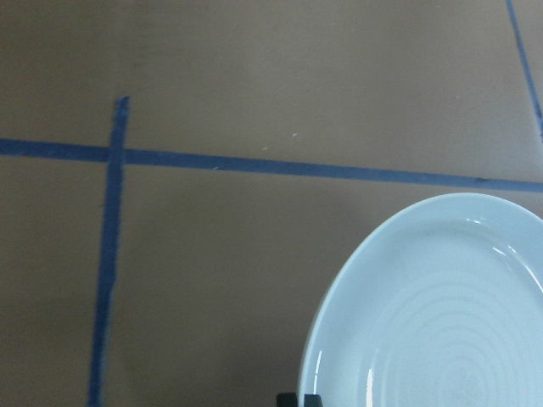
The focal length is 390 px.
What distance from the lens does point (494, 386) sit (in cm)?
20.5

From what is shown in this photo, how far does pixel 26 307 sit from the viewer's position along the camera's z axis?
0.686 feet

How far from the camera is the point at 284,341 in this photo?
25.3cm

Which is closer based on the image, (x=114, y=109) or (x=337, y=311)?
(x=337, y=311)

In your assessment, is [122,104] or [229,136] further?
[229,136]

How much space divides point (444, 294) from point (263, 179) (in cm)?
13.6

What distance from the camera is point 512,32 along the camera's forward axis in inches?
16.65

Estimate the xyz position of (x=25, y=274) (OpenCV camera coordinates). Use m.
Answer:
(-0.133, 0.037, 0.212)

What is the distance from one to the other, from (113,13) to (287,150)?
151 millimetres

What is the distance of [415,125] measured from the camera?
1.115 ft

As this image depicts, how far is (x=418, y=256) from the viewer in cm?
19.9

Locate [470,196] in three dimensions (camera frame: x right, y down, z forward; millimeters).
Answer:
(101, -5, 200)

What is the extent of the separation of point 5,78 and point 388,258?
24.2 centimetres

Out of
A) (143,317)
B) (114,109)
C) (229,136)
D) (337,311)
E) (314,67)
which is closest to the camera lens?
(337,311)

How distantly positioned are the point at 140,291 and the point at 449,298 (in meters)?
0.170

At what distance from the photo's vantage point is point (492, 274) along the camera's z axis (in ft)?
0.701

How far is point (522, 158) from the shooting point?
0.376 m

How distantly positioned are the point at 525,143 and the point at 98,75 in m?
0.382

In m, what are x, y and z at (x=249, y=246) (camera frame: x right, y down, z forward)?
(-0.015, 0.027, 0.261)

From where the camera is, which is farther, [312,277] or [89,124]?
[312,277]

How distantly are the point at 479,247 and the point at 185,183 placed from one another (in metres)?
0.177

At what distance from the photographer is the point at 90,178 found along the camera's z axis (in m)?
0.236

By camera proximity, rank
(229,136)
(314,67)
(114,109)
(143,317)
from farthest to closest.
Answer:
(314,67) > (229,136) > (114,109) > (143,317)
